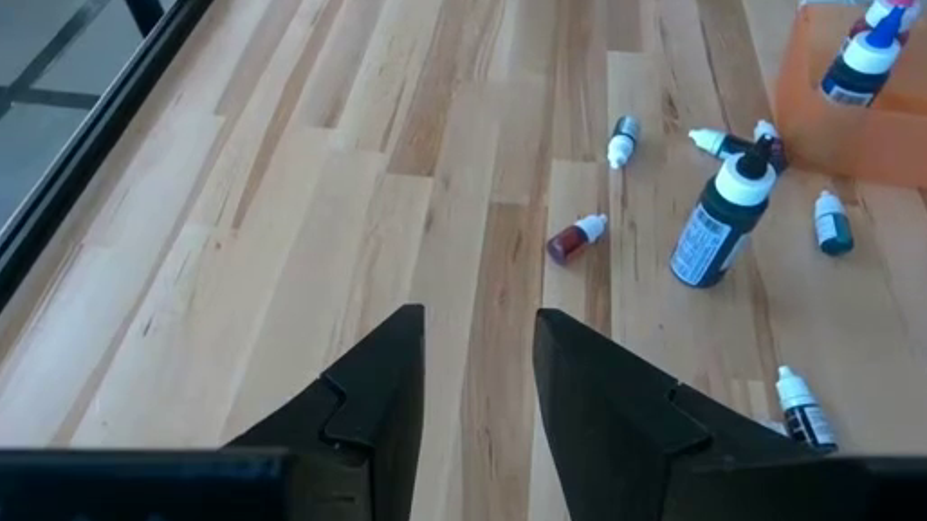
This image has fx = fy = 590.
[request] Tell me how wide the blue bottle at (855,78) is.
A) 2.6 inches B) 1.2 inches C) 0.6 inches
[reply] B) 1.2 inches
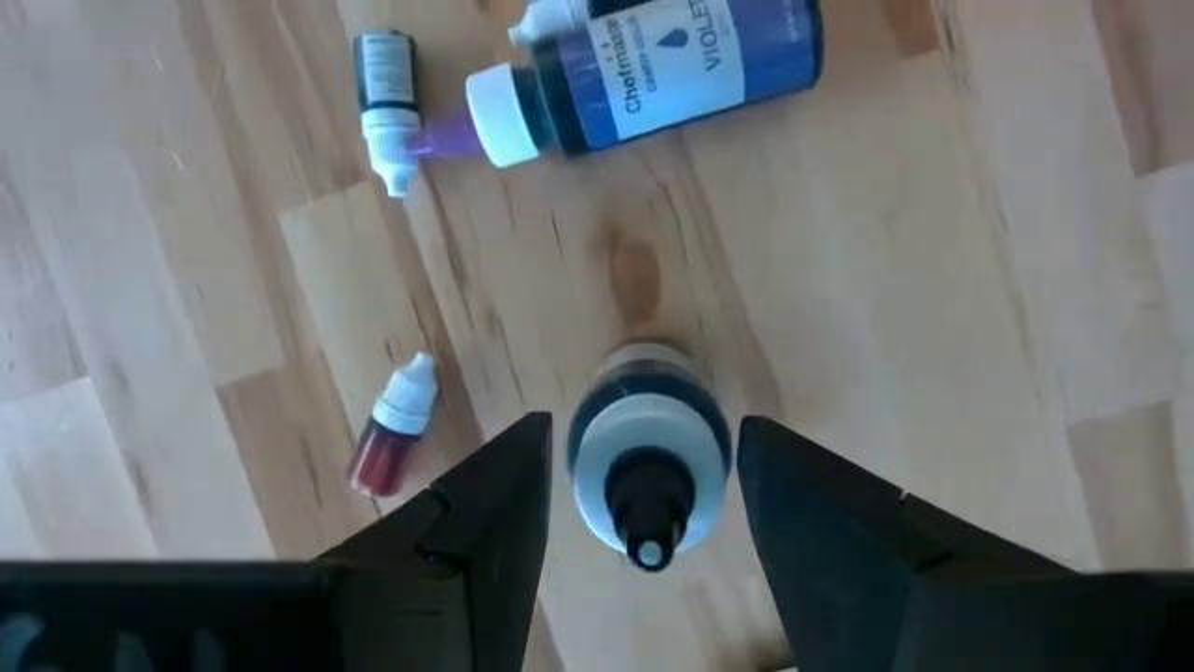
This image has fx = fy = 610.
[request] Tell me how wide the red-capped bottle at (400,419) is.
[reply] 0.6 inches.
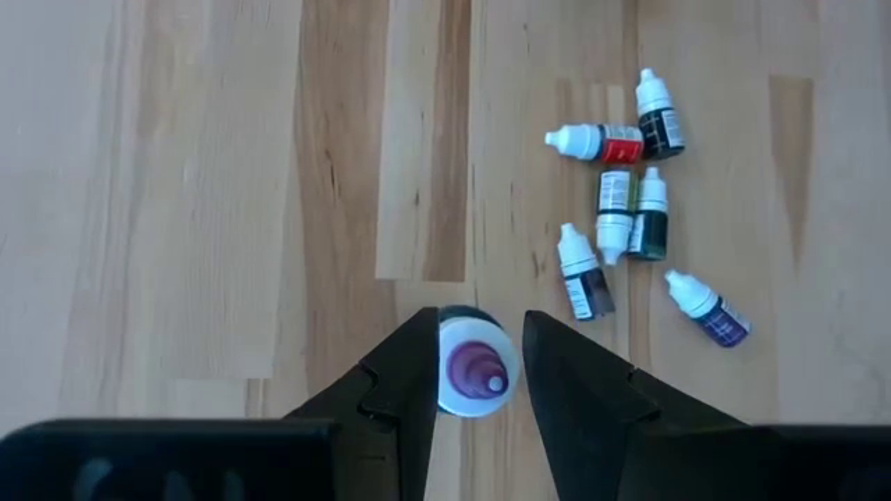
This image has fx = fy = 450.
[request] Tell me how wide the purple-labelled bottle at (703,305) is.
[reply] 0.7 inches.
